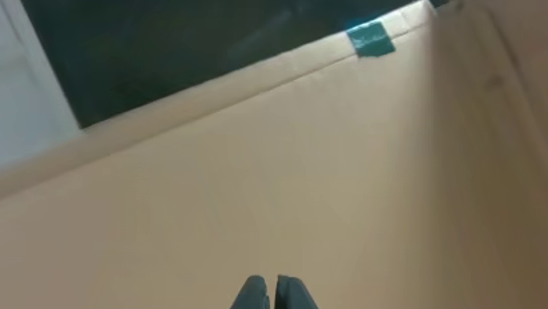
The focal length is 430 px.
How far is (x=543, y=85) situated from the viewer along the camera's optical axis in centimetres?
48.2

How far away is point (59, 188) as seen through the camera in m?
0.42

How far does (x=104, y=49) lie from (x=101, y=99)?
0.19 meters

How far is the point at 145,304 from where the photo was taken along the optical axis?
41.3cm

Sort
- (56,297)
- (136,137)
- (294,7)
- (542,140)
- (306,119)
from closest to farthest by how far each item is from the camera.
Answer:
(56,297), (136,137), (306,119), (542,140), (294,7)

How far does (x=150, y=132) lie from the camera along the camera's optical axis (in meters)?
0.44

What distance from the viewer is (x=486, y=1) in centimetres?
49.9

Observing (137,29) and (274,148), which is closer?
(274,148)

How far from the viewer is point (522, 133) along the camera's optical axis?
20.40 inches

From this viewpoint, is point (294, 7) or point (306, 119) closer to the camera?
point (306, 119)

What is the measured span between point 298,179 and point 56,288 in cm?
25.3

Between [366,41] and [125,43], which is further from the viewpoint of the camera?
[125,43]

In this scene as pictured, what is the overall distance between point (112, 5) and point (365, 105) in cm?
147.9

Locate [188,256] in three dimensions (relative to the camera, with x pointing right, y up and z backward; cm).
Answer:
(-8.5, -10.0, -43.0)

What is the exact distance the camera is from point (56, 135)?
156.3cm

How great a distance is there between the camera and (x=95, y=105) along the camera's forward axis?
5.271 feet

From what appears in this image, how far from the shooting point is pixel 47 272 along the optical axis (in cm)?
39.4

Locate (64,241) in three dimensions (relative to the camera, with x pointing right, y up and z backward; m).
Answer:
(-0.196, -0.081, -0.407)

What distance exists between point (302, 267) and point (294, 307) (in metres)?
0.38

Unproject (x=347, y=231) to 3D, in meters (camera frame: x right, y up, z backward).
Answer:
(0.079, -0.082, -0.465)

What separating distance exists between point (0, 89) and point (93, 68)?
327 mm

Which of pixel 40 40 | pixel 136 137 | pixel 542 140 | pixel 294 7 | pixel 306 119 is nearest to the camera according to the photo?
pixel 136 137

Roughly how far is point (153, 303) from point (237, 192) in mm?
132
